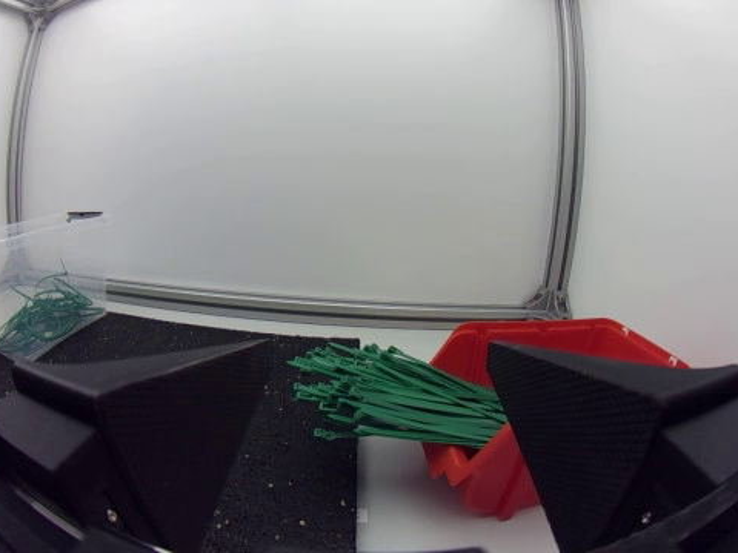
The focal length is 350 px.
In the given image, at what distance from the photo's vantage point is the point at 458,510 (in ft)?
0.77

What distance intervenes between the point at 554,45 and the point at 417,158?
0.39 meters

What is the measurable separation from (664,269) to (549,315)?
267 mm

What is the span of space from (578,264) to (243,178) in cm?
63.1

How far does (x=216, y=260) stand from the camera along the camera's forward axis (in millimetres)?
628

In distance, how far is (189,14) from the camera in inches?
19.43

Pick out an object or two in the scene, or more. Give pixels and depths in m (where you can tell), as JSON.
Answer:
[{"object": "cable ties", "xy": [391, 401]}, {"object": "red box", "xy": [534, 334], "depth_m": 0.318}]

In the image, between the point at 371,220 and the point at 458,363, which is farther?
the point at 371,220

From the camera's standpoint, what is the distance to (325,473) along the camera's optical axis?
26.4cm

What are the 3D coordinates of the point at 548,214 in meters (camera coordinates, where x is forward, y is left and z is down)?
(0.606, -0.346, -0.118)

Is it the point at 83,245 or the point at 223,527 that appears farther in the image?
the point at 83,245

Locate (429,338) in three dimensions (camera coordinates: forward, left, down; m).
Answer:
(0.579, -0.102, 0.106)

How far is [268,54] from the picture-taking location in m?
0.53

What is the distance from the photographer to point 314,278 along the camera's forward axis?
0.64 meters

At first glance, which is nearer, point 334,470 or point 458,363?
point 334,470

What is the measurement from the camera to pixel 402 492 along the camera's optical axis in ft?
0.85

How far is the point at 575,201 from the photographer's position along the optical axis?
0.55 metres

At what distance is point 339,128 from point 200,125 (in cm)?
26.8
